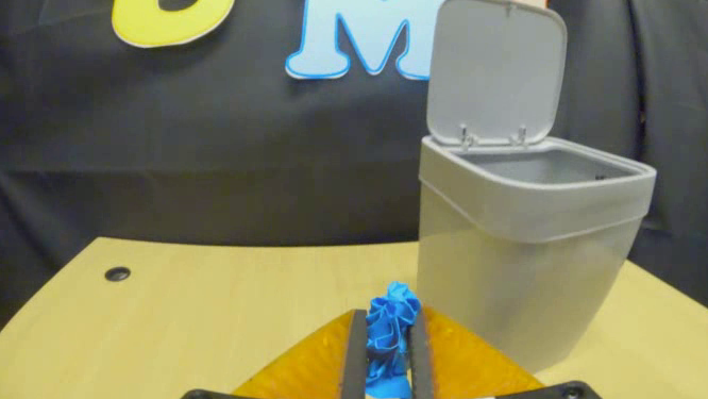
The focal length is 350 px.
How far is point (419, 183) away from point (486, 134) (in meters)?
0.316

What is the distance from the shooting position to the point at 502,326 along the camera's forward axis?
0.289 meters

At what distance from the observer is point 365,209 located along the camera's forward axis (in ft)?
2.391

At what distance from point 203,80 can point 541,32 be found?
0.605 m

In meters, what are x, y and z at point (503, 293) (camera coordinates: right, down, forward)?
(0.131, 0.099, 0.274)

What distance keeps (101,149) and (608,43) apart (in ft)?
4.608

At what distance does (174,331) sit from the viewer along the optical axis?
44.2cm

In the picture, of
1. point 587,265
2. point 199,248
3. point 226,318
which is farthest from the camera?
point 199,248

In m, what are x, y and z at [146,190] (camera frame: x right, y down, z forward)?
(-0.464, -0.008, 0.657)

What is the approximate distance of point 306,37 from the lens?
592 mm

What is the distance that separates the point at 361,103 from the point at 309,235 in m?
0.338

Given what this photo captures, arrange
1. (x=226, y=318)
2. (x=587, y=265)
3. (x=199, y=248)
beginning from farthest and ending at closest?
(x=199, y=248)
(x=226, y=318)
(x=587, y=265)

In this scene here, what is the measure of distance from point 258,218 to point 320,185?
15.8 cm

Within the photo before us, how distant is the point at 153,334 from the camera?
424 millimetres

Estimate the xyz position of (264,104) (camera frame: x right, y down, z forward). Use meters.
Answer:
(-0.178, -0.205, 0.622)

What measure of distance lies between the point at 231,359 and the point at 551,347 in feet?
1.353

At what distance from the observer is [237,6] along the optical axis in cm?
54.6

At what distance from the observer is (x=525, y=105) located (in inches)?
15.73

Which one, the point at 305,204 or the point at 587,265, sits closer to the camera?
the point at 587,265

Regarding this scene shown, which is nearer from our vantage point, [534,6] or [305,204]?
[534,6]

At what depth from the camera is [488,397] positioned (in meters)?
0.071

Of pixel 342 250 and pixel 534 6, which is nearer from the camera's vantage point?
pixel 534 6

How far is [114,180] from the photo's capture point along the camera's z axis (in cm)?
63.7
